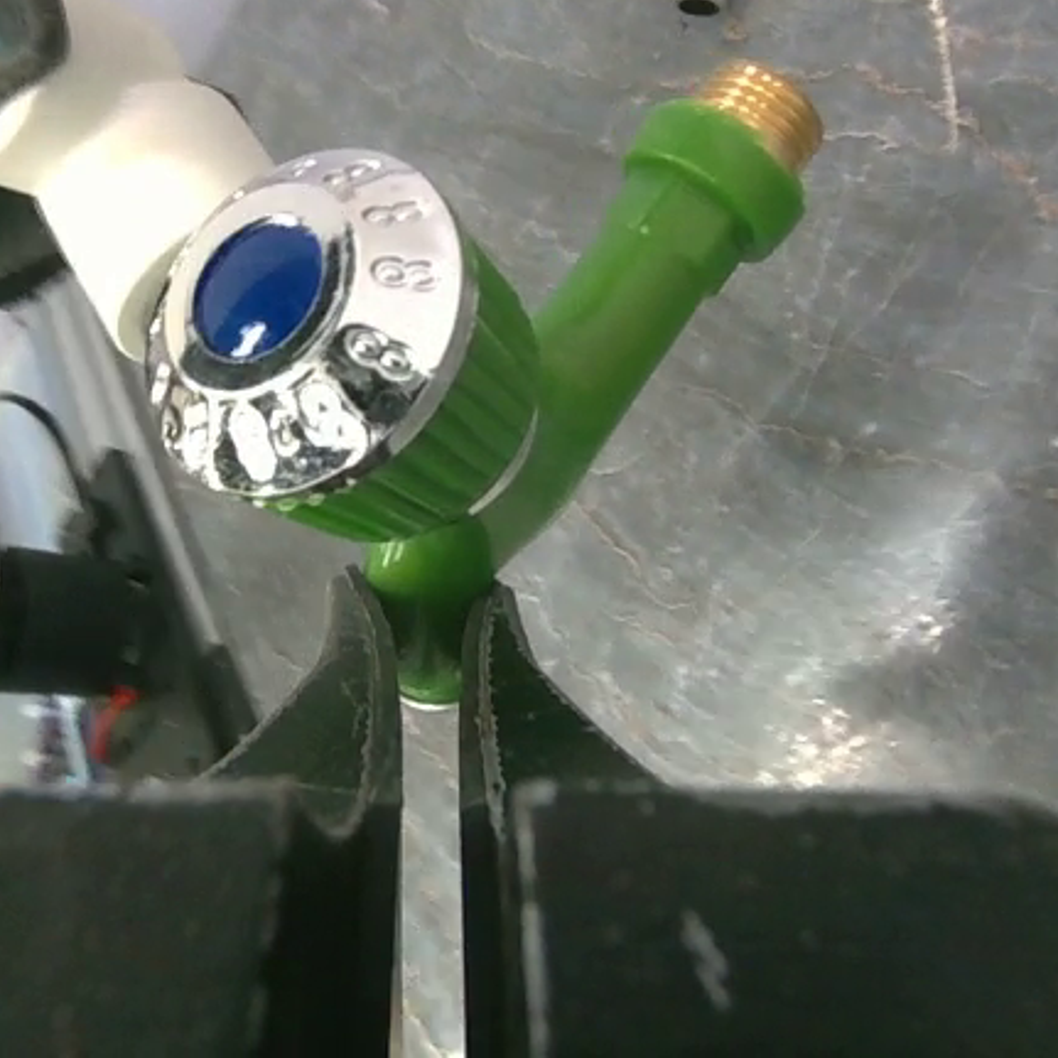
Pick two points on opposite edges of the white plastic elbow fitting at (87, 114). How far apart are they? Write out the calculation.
Actual size ≈ 3.4 cm
Endpoints: (16, 188), (163, 37)
Size in the image = √((163 − 16)² + (188 − 37)²) = 211 px
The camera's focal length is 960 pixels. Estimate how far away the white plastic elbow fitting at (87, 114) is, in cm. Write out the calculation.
Distance from the camera = focal length × actual size / size in the image = 960 × 3.4 / 211 = 15.5 cm
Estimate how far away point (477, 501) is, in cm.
12.0
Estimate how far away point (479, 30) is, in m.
0.361
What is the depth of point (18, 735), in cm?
51.4
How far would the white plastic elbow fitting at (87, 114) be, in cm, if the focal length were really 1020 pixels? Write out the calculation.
Distance from the camera = focal length × actual size / size in the image = 1020 × 3.4 / 211 = 16.4 cm
